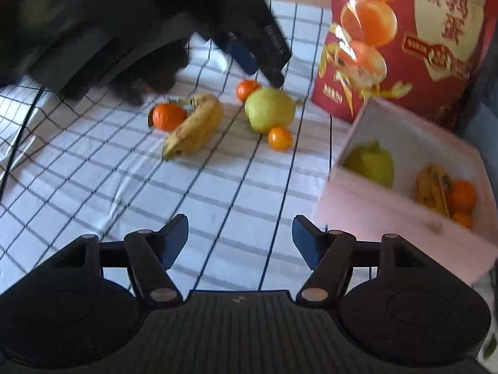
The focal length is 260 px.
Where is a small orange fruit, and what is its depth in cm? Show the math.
Position in the image: (279, 138)
Edges: (267, 140), (292, 138)
Span in the image = sqrt((292 - 267)^2 + (140 - 138)^2) = 25 px
Real span: about 3.1 cm
Distance from the camera = focal length * real span / span in the image = 260 * 3.1 / 25 = 32.2 cm
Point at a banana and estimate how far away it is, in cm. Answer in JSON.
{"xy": [195, 130], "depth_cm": 28.6}
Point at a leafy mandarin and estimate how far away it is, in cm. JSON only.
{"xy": [168, 116], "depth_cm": 31.2}
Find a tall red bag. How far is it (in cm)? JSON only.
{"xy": [408, 23], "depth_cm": 25.0}
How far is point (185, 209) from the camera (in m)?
0.23
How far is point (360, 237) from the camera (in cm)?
21.1
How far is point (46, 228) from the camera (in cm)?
19.5
